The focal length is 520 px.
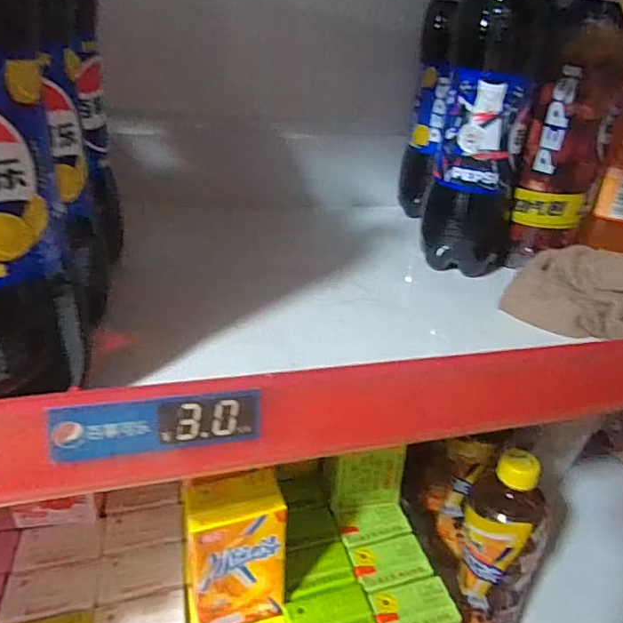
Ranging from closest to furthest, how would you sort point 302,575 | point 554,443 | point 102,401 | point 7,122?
1. point 7,122
2. point 102,401
3. point 302,575
4. point 554,443

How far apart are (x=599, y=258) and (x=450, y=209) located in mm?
106

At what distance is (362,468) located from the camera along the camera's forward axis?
0.48 meters

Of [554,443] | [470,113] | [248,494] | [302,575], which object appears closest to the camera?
[470,113]

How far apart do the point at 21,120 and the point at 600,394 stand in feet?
0.99

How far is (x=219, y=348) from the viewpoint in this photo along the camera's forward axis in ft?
0.91

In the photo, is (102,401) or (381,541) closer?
(102,401)

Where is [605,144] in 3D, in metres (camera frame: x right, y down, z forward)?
(0.203, -0.115, 0.338)

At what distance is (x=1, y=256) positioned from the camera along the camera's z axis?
19.0 cm

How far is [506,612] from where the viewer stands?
450 millimetres

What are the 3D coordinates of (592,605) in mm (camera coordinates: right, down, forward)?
(304, 316, 547)

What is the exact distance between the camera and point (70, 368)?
23.5cm

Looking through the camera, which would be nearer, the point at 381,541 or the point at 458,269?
the point at 458,269

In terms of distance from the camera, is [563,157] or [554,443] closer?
[563,157]

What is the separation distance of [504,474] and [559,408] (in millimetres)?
149

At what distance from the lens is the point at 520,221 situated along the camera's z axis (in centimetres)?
37.7

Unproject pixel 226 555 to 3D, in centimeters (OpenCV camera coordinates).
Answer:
(-5.7, 16.8, 37.1)

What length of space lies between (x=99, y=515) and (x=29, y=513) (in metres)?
0.05

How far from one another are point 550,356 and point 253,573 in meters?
0.26

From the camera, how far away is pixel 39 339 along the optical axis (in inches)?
8.83

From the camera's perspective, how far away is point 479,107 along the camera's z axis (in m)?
0.33

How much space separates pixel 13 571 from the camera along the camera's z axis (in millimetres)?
432

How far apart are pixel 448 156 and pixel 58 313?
25.8 centimetres
